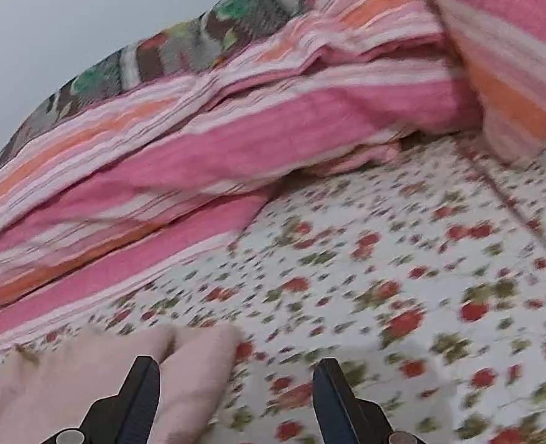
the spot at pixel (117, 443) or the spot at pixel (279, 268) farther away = spot at pixel (279, 268)
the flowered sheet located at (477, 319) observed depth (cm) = 19.6
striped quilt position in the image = (204, 157)
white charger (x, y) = not visible
